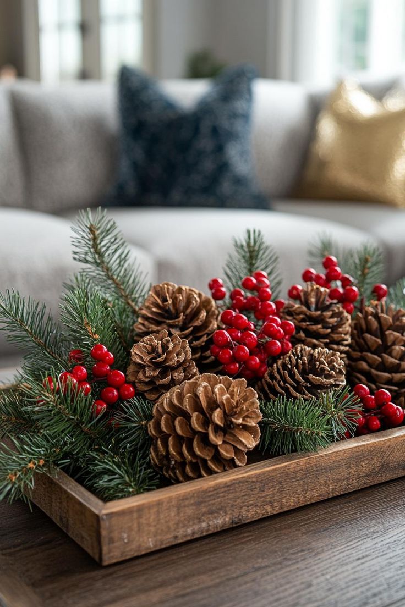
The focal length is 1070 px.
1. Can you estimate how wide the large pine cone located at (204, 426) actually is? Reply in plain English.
To grasp the large pine cone located at (204, 426), the gripper must open about 9.4 cm.
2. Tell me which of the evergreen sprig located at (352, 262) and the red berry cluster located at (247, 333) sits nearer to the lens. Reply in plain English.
Between the evergreen sprig located at (352, 262) and the red berry cluster located at (247, 333), the one that comes first in depth is the red berry cluster.
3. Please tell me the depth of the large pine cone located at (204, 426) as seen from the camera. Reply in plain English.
Seen from the camera, the large pine cone located at (204, 426) lies at a depth of 80.5 cm.
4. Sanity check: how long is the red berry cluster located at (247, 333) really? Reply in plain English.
Based on the photo, the length of the red berry cluster located at (247, 333) is estimated at 8.9 cm.
